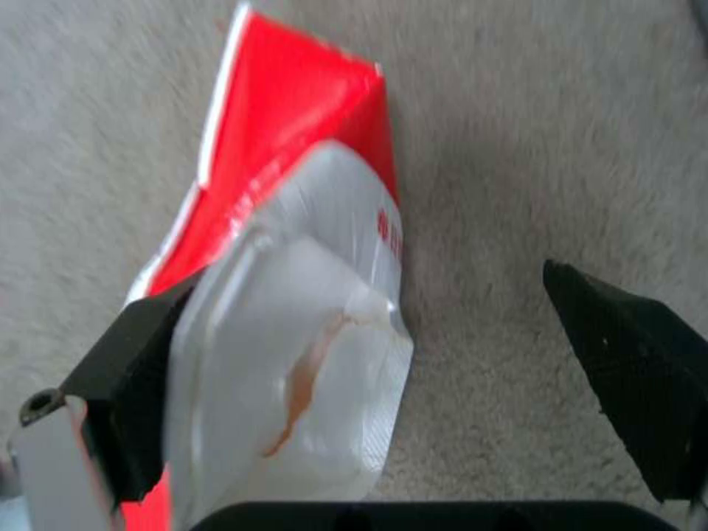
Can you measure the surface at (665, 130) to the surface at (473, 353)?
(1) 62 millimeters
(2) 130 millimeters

2

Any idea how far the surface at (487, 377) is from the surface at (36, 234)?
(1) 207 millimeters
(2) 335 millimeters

1

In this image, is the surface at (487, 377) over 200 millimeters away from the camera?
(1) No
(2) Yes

1

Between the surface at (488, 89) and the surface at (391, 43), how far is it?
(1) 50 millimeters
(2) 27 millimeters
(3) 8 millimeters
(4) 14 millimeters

1

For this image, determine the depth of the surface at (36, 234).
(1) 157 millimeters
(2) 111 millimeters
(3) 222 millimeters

1

